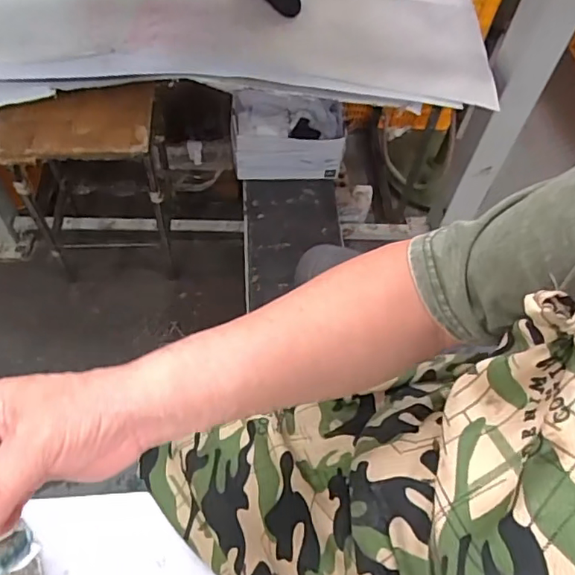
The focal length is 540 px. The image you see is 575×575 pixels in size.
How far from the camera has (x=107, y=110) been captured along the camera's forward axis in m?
1.203

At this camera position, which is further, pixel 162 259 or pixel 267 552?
pixel 162 259

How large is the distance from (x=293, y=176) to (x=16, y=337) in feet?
3.027

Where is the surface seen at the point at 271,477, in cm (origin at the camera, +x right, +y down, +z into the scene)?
(-1.6, 18.6, 53.6)

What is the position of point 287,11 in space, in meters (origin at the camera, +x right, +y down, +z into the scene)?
(-0.001, -0.637, 1.208)

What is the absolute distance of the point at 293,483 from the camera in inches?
20.33

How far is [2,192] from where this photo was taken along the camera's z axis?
5.166ft

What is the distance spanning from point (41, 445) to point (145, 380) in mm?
66

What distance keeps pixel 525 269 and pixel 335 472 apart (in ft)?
0.978

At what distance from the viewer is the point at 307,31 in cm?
123.6

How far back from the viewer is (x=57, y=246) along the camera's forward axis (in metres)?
1.483

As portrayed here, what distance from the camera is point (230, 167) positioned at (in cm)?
163.3

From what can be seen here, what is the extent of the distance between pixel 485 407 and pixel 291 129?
119.9 cm

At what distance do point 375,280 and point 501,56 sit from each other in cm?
109.1

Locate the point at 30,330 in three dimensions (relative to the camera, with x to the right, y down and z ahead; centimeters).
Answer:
(-75.0, 12.3, 157.9)

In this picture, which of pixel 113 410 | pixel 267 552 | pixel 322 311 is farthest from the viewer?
pixel 267 552

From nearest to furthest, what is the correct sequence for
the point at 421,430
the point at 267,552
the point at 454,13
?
the point at 421,430, the point at 267,552, the point at 454,13

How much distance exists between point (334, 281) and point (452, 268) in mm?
84

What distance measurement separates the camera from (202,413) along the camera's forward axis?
0.360 metres

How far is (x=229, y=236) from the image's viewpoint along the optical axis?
1.701 m

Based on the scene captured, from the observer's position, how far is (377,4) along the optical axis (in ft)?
4.318

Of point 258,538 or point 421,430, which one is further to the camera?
point 258,538
